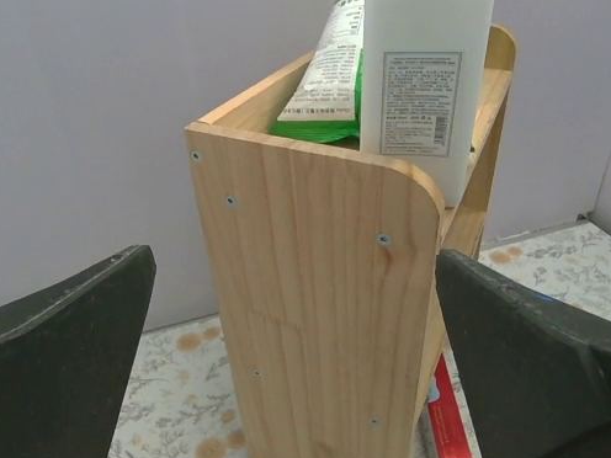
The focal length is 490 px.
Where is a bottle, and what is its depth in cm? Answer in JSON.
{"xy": [428, 11], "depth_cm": 28.0}
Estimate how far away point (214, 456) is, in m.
0.645
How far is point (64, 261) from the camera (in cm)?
74.8
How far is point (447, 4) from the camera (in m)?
0.276
